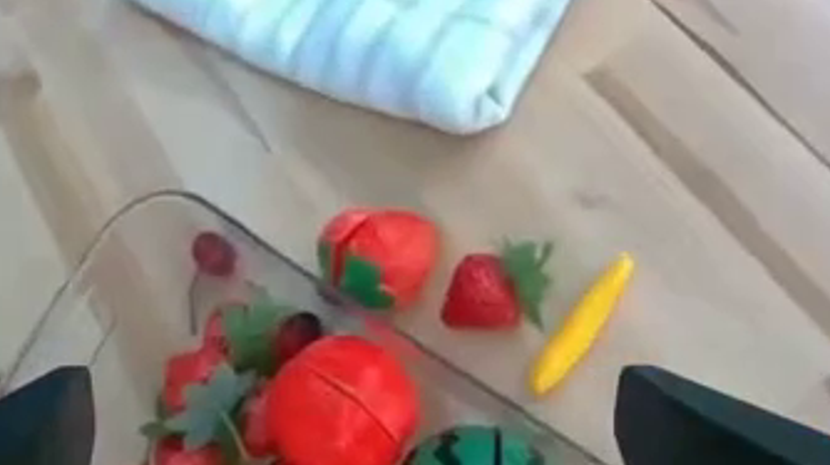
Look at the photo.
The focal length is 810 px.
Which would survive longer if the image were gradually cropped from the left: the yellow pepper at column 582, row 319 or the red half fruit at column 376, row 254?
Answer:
the yellow pepper
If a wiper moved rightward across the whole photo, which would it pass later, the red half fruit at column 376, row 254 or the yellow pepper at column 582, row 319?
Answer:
the yellow pepper
